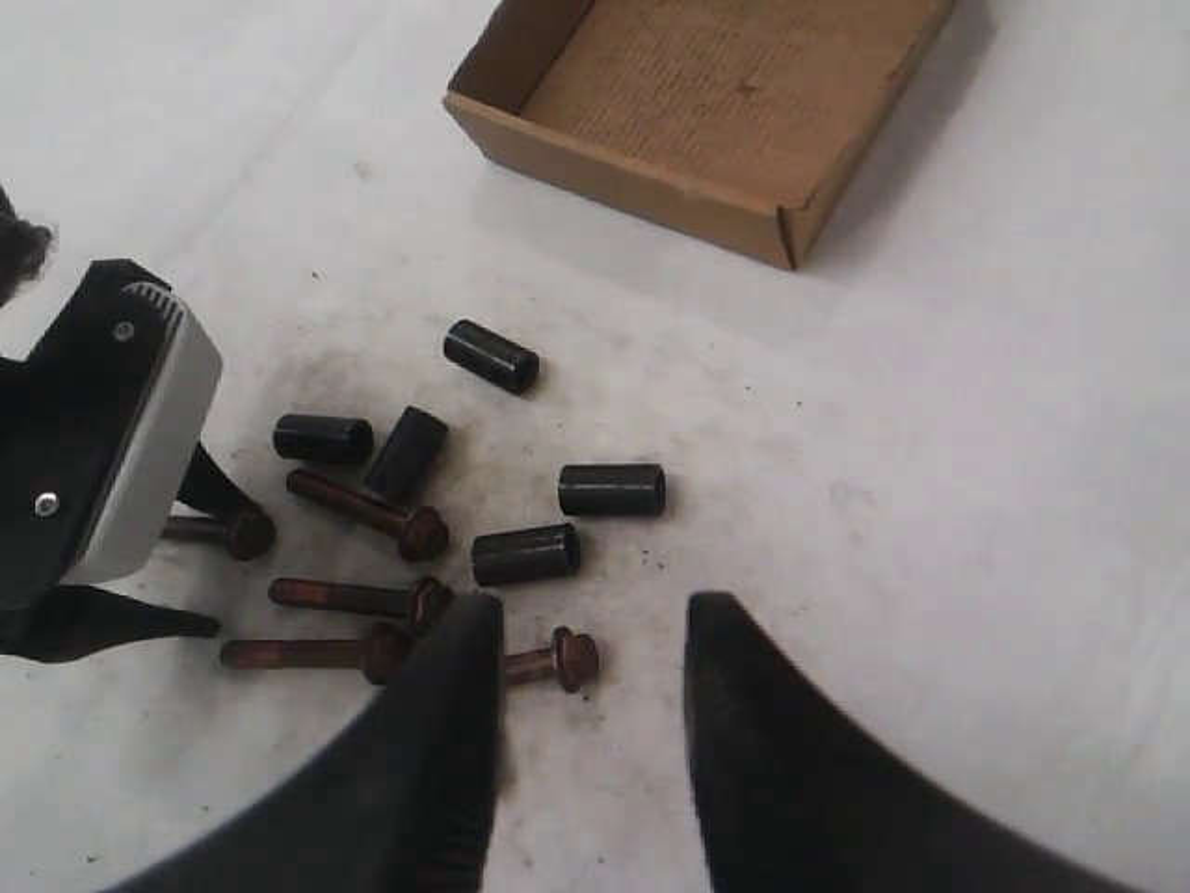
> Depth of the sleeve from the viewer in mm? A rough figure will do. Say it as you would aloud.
Three hundred millimetres.
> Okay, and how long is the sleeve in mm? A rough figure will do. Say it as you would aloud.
Thirty-seven millimetres.
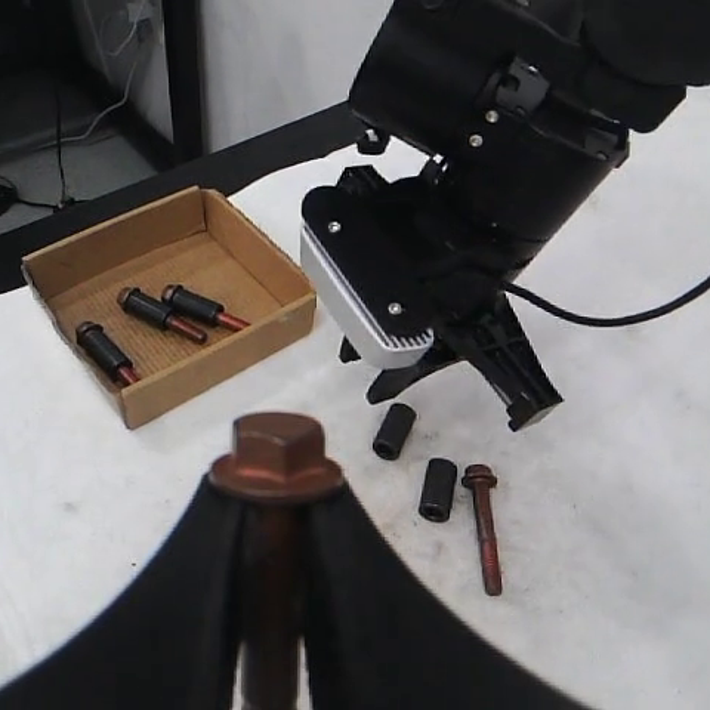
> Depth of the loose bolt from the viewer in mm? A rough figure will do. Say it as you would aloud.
Four hundred eleven millimetres.
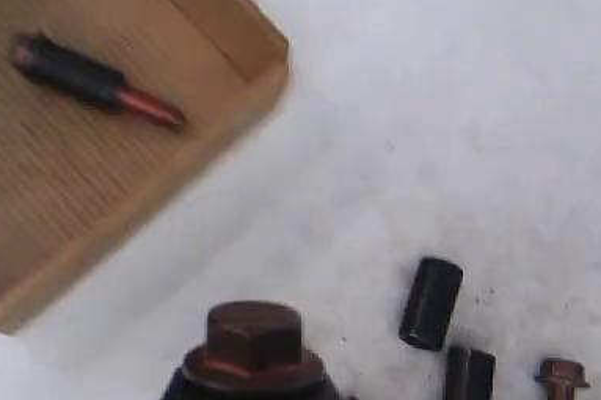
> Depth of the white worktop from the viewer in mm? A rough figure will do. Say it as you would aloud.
Three hundred fifty-one millimetres.
